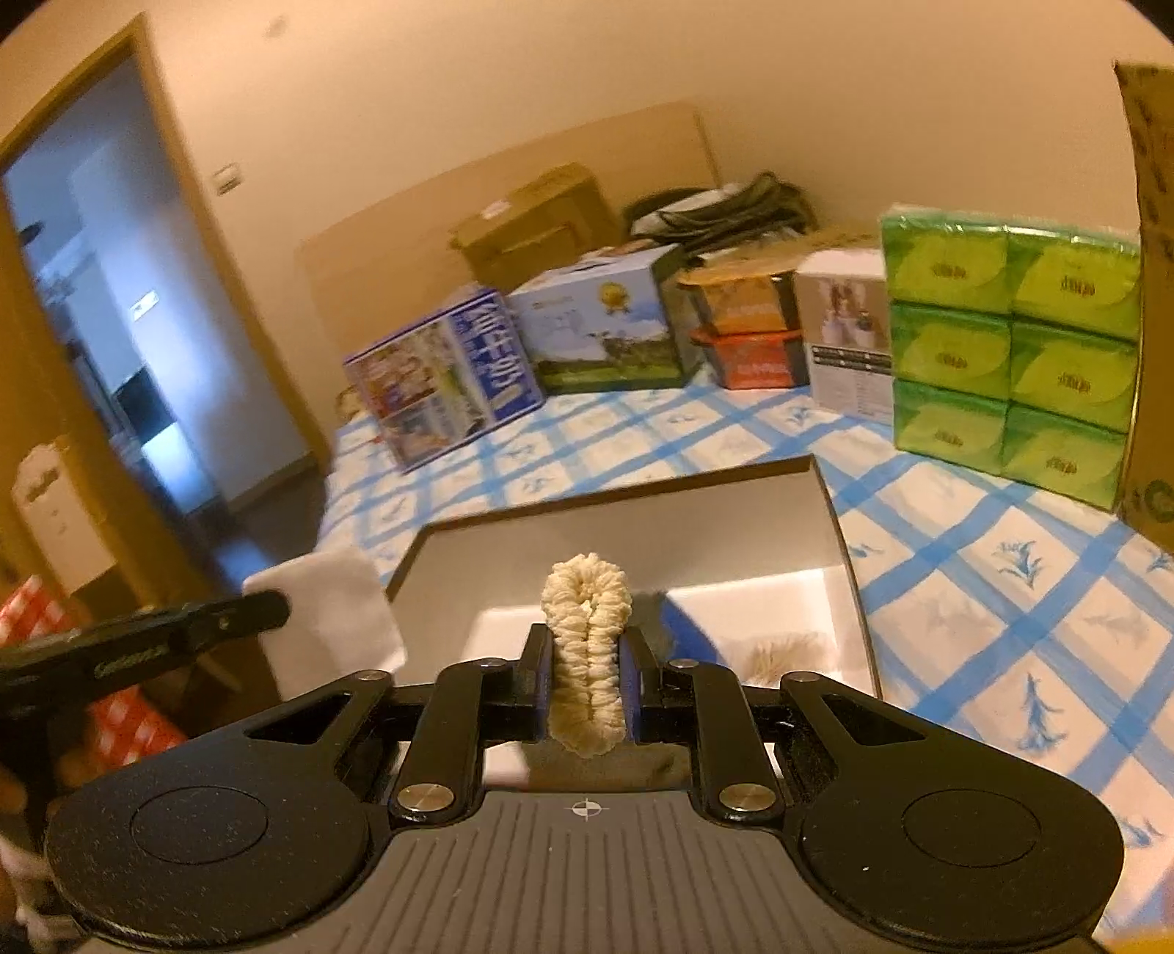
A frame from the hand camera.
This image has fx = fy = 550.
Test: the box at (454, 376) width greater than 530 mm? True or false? false
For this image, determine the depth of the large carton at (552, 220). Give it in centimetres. Close to 131.8 cm.
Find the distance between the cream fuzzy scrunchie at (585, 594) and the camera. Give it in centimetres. Estimated at 15.0 cm.
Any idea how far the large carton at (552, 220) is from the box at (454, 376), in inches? Roughly 28.2 in.
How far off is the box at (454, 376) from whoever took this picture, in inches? I'd estimate 34.2 in.
